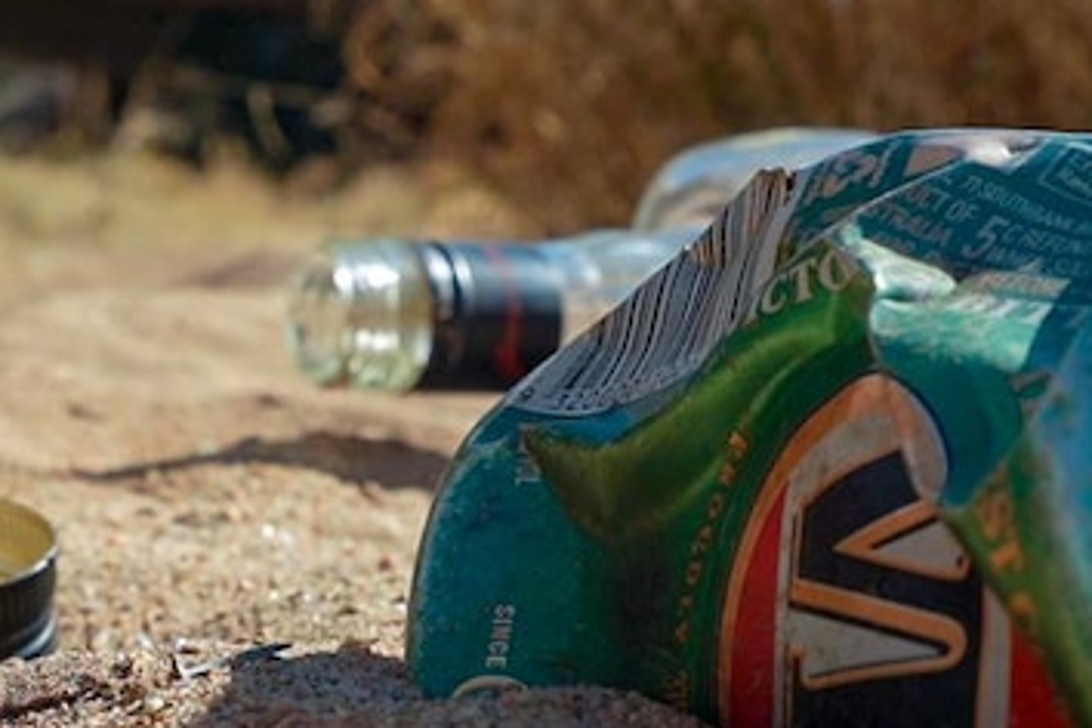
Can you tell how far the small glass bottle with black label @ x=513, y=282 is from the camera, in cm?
35.6 cm
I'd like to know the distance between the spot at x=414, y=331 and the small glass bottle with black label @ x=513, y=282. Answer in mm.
21 mm
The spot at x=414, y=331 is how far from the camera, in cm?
34.8 cm
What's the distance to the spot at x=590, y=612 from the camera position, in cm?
22.8 cm
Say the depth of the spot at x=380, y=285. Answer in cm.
34.5 cm
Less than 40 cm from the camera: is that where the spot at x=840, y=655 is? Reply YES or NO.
YES
